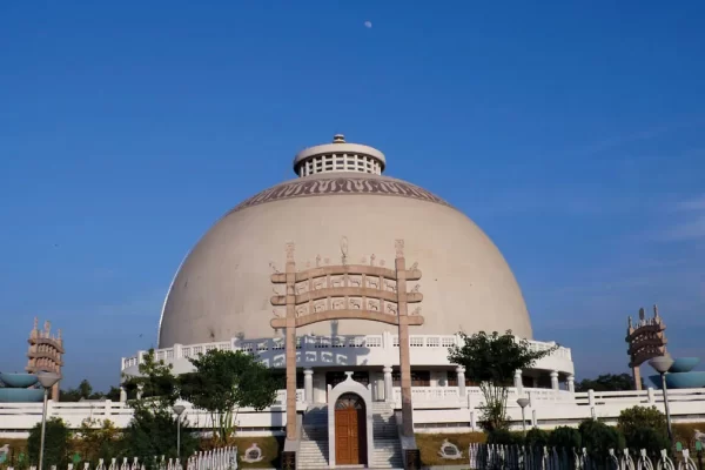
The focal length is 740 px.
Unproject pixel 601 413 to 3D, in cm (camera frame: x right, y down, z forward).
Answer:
(1015, 727, 3038)

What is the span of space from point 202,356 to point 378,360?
28.6ft

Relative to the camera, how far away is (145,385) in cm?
2725

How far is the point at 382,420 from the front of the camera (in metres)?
28.3

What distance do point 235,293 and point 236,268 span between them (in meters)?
1.60

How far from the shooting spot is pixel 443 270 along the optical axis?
135ft

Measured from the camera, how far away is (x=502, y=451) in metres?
21.9

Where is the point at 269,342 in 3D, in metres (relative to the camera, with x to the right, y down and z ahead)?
(-3.91, 5.07, 35.09)

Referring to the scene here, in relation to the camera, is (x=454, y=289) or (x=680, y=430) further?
(x=454, y=289)

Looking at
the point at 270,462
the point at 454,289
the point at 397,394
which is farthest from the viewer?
the point at 454,289

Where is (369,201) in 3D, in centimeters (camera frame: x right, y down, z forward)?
(100, -197, 4384)

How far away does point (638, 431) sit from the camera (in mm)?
14727

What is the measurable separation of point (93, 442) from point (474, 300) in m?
21.4

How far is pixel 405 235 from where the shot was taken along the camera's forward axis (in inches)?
1652

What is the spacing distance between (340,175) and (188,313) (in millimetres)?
13118

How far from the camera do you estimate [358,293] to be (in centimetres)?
2806

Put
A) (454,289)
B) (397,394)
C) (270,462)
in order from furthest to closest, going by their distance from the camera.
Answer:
1. (454,289)
2. (397,394)
3. (270,462)

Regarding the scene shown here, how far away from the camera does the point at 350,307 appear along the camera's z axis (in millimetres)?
28234

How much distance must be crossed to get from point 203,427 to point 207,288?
1398 centimetres

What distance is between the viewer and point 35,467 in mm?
23328

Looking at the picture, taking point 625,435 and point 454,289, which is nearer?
point 625,435

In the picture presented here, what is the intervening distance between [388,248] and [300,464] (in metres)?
17.1

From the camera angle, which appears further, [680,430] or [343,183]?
[343,183]
